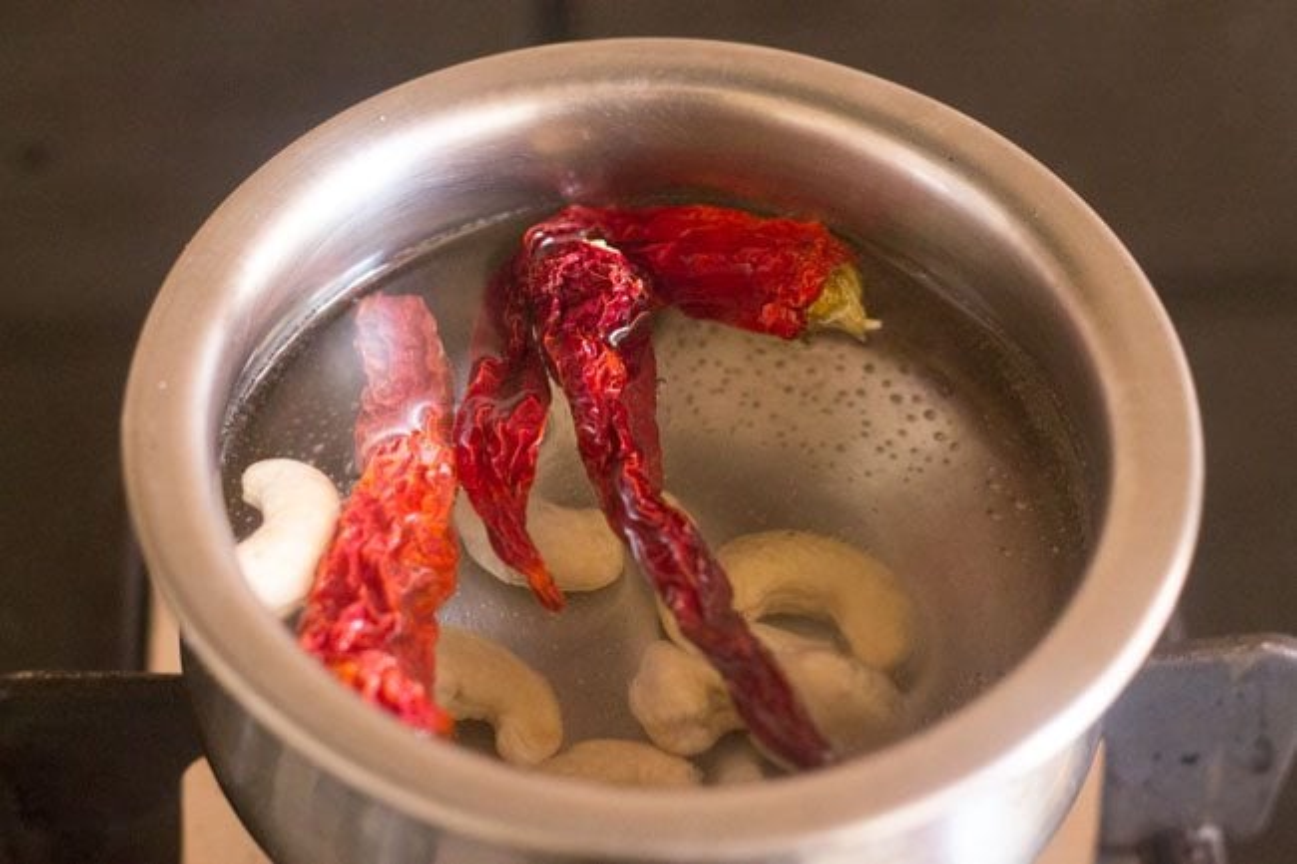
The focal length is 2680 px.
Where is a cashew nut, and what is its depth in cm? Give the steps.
Location: (809, 671)
Endpoints: (631, 695), (900, 697)
Size in pixels = sqrt((900 - 631)^2 + (697 - 695)^2) = 269 px
Physical size ≈ 3.2 cm
Distance from the camera = focal length * physical size / size in pixels = 2680 * 3.2 / 269 = 31.9 cm
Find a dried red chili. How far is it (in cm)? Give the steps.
Location: (617, 398)
Endpoints: (617, 210), (769, 749)
Size in pixels = sqrt((769 - 617)^2 + (749 - 210)^2) = 560 px
Physical size ≈ 7.2 cm
Distance from the camera = focal length * physical size / size in pixels = 2680 * 7.2 / 560 = 34.5 cm
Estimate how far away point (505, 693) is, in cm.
31.6
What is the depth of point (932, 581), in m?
0.332
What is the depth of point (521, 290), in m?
0.348
